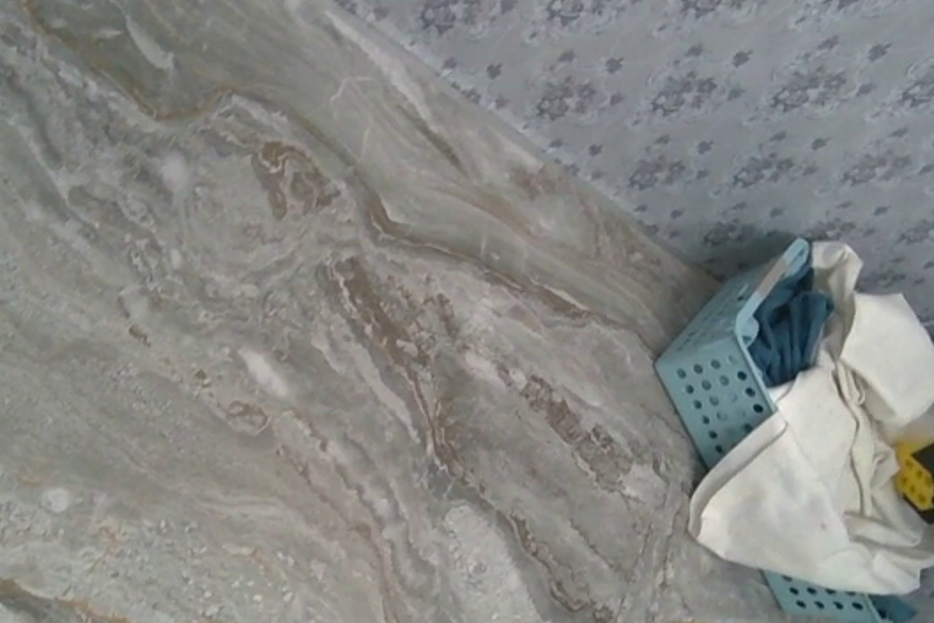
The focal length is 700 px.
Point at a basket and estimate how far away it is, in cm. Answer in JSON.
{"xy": [711, 377], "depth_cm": 54.8}
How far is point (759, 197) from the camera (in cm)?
60.8
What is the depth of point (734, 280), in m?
0.645
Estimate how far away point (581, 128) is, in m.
0.556
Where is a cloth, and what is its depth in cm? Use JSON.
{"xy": [802, 501], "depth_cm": 53.2}
